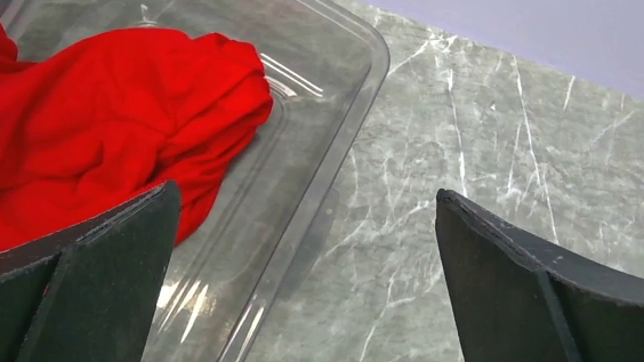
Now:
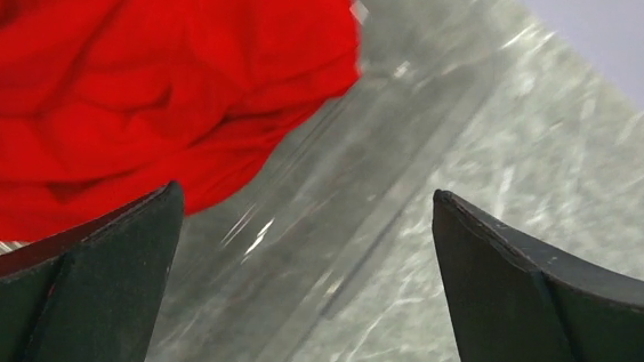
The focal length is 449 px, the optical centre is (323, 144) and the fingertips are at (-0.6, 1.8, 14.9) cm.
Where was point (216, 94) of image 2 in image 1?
[143, 141]
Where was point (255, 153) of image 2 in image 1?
[197, 189]
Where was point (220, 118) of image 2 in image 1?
[154, 162]
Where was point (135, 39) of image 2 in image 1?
[64, 111]
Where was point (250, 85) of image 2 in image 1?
[171, 125]
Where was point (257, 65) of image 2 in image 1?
[172, 107]
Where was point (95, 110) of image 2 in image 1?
[46, 183]
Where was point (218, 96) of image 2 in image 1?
[145, 142]
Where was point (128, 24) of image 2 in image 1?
[56, 100]
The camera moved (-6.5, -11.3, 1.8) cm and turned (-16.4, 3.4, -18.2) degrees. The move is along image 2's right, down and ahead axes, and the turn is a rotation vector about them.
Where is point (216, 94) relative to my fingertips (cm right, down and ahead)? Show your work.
In image 1: (143, 141)
Lens distortion: small
Corrected for the turn = (143, 141) rotated by (16.4, -3.4, 18.2) degrees = (131, -59)
Parallax in y = -59 - 94 = -153 px
Pixels from centre = -59 - 144 = -203 px
Depth = (focal length · move down - pixels from centre · move ahead) / parallax = (449 · (-11.3) - (-203) · 1.8) / (-153) = (-5073.7 - (-365.4)) / (-153) = -4708.3 / (-153) = 30.8 cm
Right of the camera = (x - centre x) · depth / focal length = (216 - 323) · 30.8 / 449 = -7.3 cm
Down from the camera = (y - centre y) · depth / focal length = (94 - 144) · 30.8 / 449 = -3.4 cm
Offset = (right, down, depth) - fingertips = (-7.3, -3.4, 30.8) - (-0.6, 1.8, 14.9) = (-6.7, -5.2, 15.9) cm
Would closing now pinch that exact spot? no
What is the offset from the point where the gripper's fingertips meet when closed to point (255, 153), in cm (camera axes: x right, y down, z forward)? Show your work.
In image 1: (197, 189)
Lens distortion: small
Corrected for the turn = (197, 189) rotated by (16.4, -3.4, 18.2) degrees = (177, 13)
Parallax in y = 13 - 153 = -140 px
Pixels from centre = 13 - 144 = -131 px
Depth = (focal length · move down - pixels from centre · move ahead) / parallax = (449 · (-11.3) - (-131) · 1.8) / (-140) = (-5073.7 - (-235.8)) / (-140) = -4837.9 / (-140) = 34.6 cm
Right of the camera = (x - centre x) · depth / focal length = (255 - 323) · 34.6 / 449 = -5.2 cm
Down from the camera = (y - centre y) · depth / focal length = (153 - 144) · 34.6 / 449 = 0.7 cm
Offset = (right, down, depth) - fingertips = (-5.2, 0.7, 34.6) - (-0.6, 1.8, 14.9) = (-4.6, -1.1, 19.7) cm
Would closing now pinch that exact spot? no
